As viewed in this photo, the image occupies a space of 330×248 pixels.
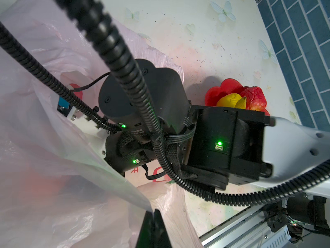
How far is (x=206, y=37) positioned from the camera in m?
0.521

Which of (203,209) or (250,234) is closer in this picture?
(203,209)

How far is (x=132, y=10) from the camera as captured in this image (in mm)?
424

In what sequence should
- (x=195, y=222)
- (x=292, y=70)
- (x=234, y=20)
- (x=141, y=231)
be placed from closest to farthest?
(x=141, y=231) < (x=195, y=222) < (x=234, y=20) < (x=292, y=70)

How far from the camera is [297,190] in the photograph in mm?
108

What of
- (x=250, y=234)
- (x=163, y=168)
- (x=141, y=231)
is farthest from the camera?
(x=250, y=234)

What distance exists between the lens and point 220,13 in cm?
58.3

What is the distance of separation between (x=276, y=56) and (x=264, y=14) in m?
0.227

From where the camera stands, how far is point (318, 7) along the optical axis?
2.001ft

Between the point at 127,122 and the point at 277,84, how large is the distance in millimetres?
713

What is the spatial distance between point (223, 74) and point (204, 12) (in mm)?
229

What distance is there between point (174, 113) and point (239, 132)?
0.067m

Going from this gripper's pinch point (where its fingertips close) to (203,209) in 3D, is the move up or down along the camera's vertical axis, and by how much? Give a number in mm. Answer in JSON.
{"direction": "down", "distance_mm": 152}

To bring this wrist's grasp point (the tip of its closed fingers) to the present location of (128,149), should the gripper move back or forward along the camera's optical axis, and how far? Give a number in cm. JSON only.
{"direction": "forward", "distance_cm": 7.3}

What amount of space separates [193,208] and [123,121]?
1.101ft

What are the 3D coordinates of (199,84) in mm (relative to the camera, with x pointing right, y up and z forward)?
(104, 112, 456)

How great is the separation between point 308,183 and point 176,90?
0.110m

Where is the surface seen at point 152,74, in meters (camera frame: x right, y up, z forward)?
(-0.010, 0.034, 0.106)

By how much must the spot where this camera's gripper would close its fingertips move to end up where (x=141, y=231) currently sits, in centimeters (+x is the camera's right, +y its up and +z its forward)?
(-0.3, 0.6, -2.1)

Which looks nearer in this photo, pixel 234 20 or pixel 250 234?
pixel 250 234

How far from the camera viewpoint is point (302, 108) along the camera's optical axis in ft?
2.232

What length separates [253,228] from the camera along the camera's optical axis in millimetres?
407

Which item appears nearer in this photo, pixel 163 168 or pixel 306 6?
pixel 163 168

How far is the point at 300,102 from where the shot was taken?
68.1 cm

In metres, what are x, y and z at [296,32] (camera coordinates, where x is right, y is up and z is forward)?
(0.538, 0.353, 0.666)

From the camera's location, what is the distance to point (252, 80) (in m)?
0.565

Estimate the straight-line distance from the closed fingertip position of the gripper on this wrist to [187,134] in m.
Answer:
0.071
